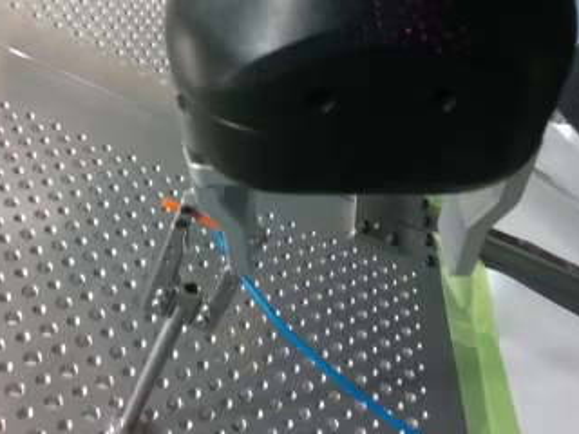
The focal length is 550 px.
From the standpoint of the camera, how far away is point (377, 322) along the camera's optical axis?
0.428 meters

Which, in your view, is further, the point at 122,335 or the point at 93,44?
the point at 93,44

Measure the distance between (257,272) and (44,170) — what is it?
0.554 feet

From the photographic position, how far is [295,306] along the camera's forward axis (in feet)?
1.332

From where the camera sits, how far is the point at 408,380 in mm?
399

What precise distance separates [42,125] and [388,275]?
0.303m

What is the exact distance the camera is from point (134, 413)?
282 mm

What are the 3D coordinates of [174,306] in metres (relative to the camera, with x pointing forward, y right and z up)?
(0.227, -0.047, -0.037)

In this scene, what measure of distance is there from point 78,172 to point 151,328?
141 mm

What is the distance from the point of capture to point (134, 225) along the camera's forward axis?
400mm

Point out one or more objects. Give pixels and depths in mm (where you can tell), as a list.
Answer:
- blue cable [301,346]
- orange-tabbed fork clip [183,212]: 195 mm

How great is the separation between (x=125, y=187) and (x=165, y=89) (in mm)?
150

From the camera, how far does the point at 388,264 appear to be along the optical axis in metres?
0.485

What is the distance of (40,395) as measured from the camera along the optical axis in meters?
0.292

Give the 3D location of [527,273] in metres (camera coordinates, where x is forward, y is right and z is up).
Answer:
(0.583, 0.256, -0.061)

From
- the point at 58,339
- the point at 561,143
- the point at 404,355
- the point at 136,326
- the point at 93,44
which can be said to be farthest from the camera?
the point at 561,143

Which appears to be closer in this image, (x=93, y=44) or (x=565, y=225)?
(x=93, y=44)

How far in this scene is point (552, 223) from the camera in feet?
2.234
